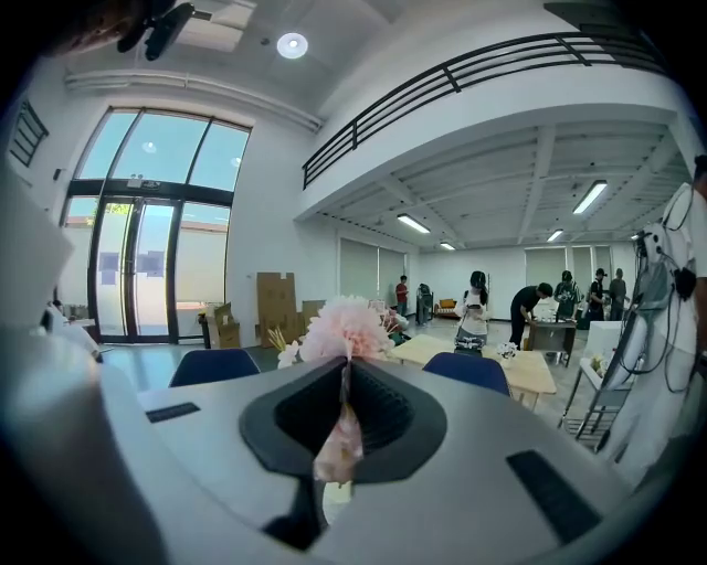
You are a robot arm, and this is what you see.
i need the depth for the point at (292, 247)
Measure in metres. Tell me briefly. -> Maybe 3.20 meters.
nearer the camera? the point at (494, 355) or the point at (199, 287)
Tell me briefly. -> Closer: the point at (494, 355)
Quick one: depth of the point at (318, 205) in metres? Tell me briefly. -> Roughly 2.60 meters from the viewpoint.
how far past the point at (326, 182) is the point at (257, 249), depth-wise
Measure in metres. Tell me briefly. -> Roughly 0.47 meters farther from the camera.
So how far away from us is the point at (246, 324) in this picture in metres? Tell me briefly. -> It's roughly 2.60 meters from the lens.
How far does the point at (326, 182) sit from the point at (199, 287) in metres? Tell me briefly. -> My estimate is 2.85 meters.
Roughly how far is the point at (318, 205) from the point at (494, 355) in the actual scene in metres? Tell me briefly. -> Around 2.98 meters.
